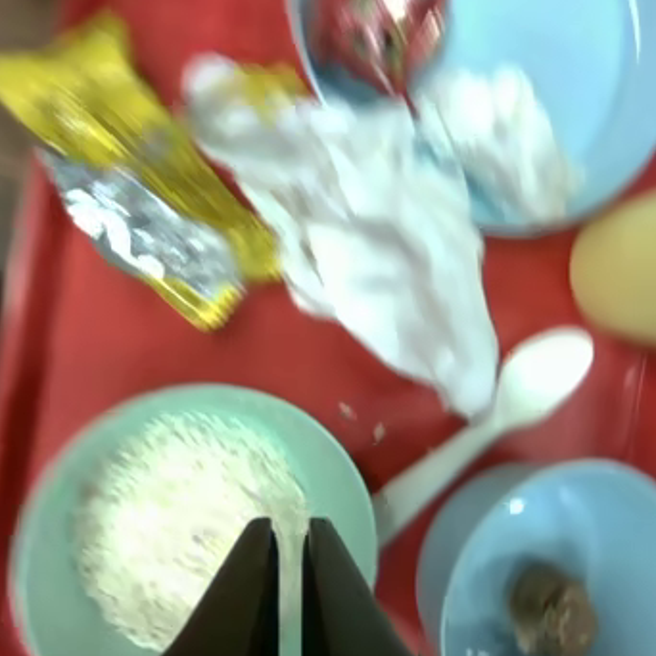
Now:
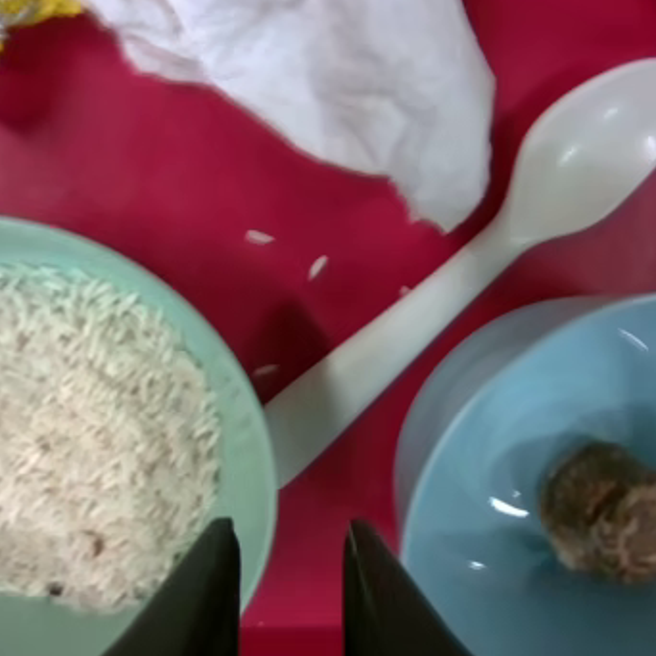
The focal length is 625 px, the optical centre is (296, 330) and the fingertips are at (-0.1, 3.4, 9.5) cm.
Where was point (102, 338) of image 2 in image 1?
[248, 466]
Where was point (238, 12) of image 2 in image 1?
[362, 287]
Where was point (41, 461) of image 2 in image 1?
[193, 548]
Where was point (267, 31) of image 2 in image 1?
[375, 298]
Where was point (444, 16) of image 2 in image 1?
[476, 304]
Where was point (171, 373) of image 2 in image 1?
[287, 492]
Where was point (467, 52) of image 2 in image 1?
[486, 324]
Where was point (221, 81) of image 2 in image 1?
[345, 321]
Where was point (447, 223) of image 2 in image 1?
[469, 414]
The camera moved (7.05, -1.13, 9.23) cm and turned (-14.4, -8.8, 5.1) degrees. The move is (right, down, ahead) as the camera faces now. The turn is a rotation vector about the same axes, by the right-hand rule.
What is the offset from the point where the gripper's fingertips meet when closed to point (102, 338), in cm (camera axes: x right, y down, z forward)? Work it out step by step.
Same point in image 1: (248, 466)
Lens distortion: small
Without the rotation = (248, 466) rotated by (14.4, 8.8, -5.1) degrees = (350, 306)
Parallax in x = 350 − 102 = 248 px
Pixels from centre = 350 − 296 = 54 px
Depth = (focal length × move right − pixels from centre × move ahead) ÷ parallax = (625 × 7.05 − 54 × 9.23) ÷ 248 = (4406.25 − 498.42) ÷ 248 = 3907.83 ÷ 248 = 15.8 cm
Right of the camera = (x − centre x) × depth ÷ focal length = (102 − 296) × 15.8 ÷ 625 = -4.9 cm
Down from the camera = (y − centre y) × depth ÷ focal length = (338 − 330) × 15.8 ÷ 625 = 0.2 cm
Offset = (right, down, depth) − fingertips = (-4.9, 0.2, 15.8) − (-0.1, 3.4, 9.5) = (-4.8, -3.2, 6.3) cm
Between the fingers? no
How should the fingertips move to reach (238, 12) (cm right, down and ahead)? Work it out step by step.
Same point in image 1: (362, 287)
Lens distortion: small
Without the rotation = (362, 287) rotated by (14.4, 8.8, -5.1) degrees = (456, 108)
Parallax in x = 456 − 238 = 218 px
Pixels from centre = 456 − 296 = 160 px
Depth = (focal length × move right − pixels from centre × move ahead) ÷ parallax = (625 × 7.05 − 160 × 9.23) ÷ 218 = (4406.25 − 1476.8) ÷ 218 = 2929.45 ÷ 218 = 13.4 cm
Right of the camera = (x − centre x) × depth ÷ focal length = (238 − 296) × 13.4 ÷ 625 = -1.2 cm
Down from the camera = (y − centre y) × depth ÷ focal length = (12 − 330) × 13.4 ÷ 625 = -6.8 cm
Offset = (right, down, depth) − fingertips = (-1.2, -6.8, 13.4) − (-0.1, 3.4, 9.5) = (-1.1, -10.2, 3.9) cm
Between the fingers? no
